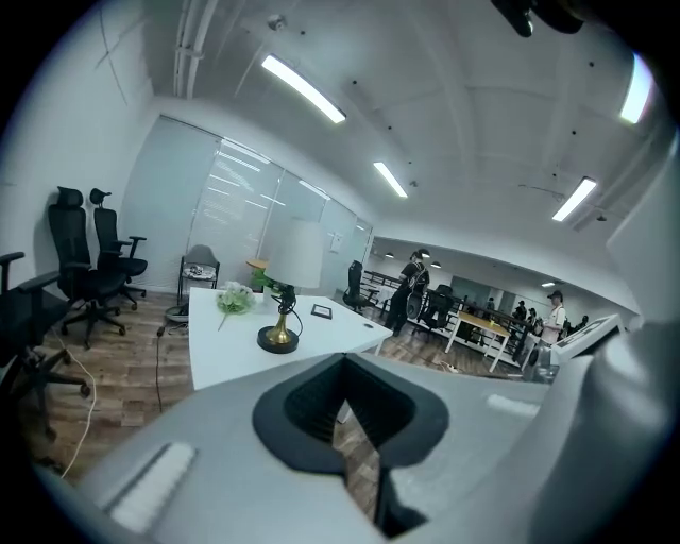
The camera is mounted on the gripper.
(1) Quick one: depth of the lamp at (x=285, y=278)? In metres, please. Roughly is fine. Answer "n/a" if you can't see it.
Solution: 0.4 m
